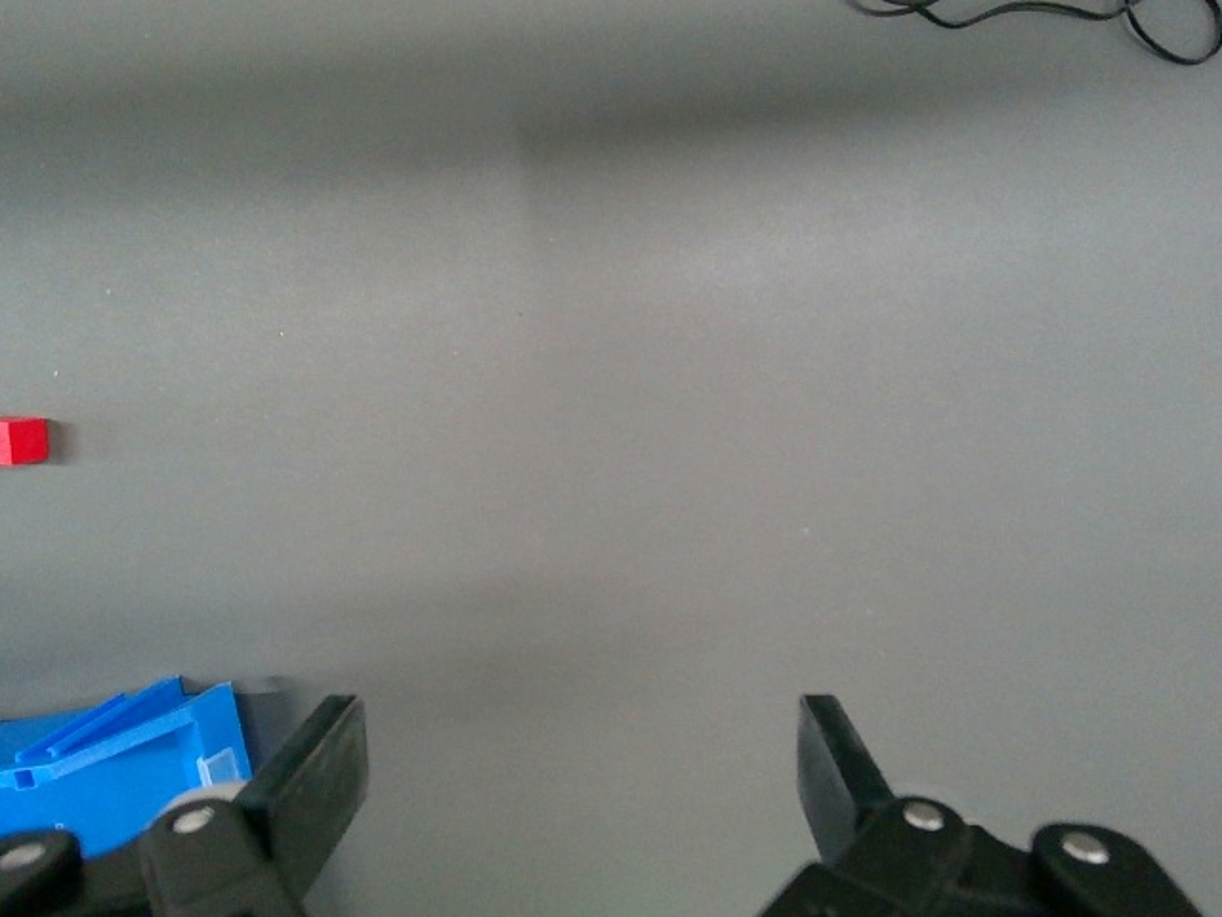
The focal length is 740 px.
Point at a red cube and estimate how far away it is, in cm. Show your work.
Position in the image: (23, 442)
Edges: (25, 417), (25, 465)
Size in pixels = 465 - 417 = 48 px
Actual size ≈ 3.9 cm
Distance from the camera = focal length × actual size / size in pixels = 740 × 3.9 / 48 = 60.1 cm
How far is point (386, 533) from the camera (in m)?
0.621
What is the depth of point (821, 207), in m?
0.564
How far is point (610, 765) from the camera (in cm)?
64.4
